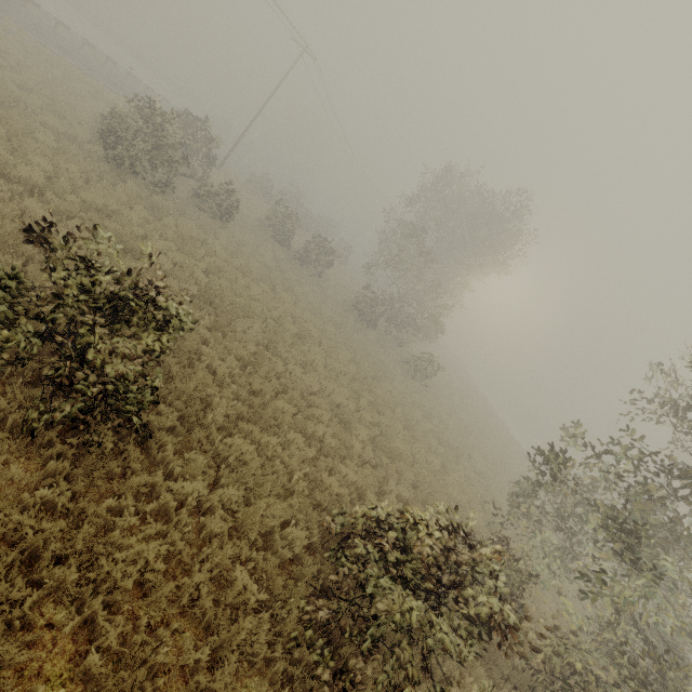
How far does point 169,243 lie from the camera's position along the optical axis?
39.9 ft

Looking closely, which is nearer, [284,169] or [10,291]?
[10,291]

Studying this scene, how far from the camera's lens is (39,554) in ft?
13.1

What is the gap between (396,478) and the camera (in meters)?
11.2

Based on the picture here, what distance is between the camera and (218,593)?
17.1 feet

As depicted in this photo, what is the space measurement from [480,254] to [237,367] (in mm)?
20793

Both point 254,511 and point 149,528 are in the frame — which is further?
point 254,511

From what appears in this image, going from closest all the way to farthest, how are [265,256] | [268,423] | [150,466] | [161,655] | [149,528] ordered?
[161,655]
[149,528]
[150,466]
[268,423]
[265,256]

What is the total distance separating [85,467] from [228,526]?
92.1 inches

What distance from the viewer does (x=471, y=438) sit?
2216 centimetres

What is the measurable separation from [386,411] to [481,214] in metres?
16.8

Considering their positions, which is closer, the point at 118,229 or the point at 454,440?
the point at 118,229

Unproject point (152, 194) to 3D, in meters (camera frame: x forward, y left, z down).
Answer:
(15.59, 8.69, -6.84)

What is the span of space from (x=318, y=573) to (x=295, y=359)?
7268 mm

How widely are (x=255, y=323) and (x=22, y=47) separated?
64.6 feet

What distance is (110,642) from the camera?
390 centimetres

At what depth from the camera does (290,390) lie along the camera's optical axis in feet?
33.9

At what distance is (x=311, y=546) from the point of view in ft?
23.3

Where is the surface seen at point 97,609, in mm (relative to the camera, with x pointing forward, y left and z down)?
(3910, 2804, 2975)

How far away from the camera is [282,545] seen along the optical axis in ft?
20.8

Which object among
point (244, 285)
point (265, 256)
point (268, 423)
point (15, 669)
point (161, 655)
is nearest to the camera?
point (15, 669)
